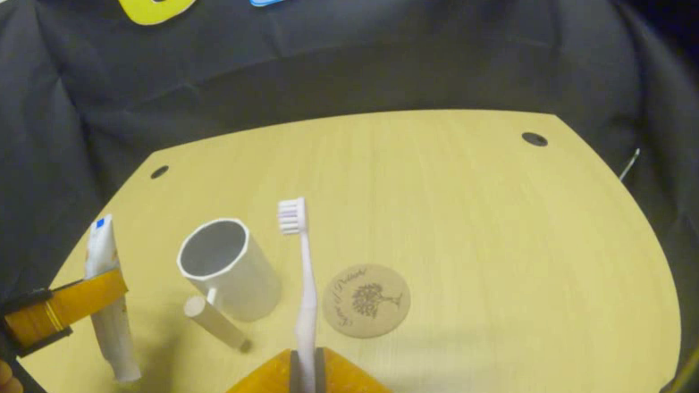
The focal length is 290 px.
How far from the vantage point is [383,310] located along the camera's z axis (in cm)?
24.4

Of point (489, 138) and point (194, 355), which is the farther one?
point (489, 138)

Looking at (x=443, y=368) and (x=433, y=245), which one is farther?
(x=433, y=245)

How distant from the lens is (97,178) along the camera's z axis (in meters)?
0.755

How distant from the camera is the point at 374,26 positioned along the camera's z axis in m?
0.498

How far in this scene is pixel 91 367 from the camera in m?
0.195

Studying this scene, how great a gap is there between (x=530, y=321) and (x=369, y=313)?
164 millimetres

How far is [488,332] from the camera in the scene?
0.696ft

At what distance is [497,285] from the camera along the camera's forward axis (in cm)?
25.3

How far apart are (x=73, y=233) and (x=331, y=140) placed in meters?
0.950

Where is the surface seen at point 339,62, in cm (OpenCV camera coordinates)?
(-1.1, -34.1, 57.8)

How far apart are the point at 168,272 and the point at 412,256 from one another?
0.326m

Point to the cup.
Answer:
(229,267)

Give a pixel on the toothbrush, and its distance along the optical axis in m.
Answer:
[308, 311], 0.131 m

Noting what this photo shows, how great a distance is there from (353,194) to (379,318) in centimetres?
21.7

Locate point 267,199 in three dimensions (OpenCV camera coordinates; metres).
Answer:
(-0.127, 0.004, 0.436)

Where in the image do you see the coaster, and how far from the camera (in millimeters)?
(366, 300), 255 millimeters

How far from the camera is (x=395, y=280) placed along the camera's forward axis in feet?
0.893

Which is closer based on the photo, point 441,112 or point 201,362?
point 201,362

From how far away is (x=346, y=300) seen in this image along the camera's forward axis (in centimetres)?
25.6
